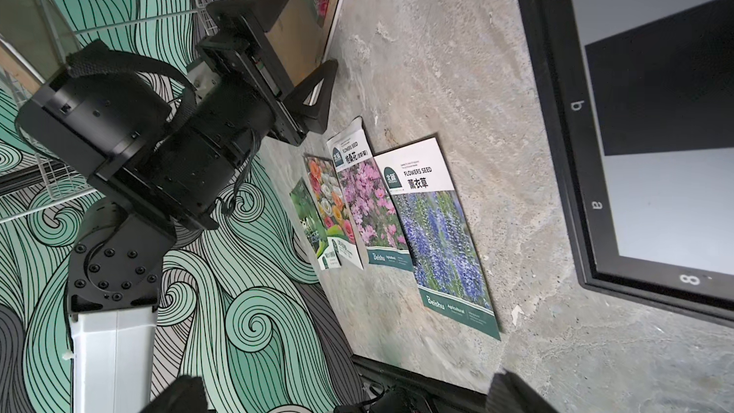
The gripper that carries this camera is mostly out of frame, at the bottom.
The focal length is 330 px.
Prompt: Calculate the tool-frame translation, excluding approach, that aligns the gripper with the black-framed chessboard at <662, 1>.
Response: Right: 0.095 metres, up: 0.094 metres.

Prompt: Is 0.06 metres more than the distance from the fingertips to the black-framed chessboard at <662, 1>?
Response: No.

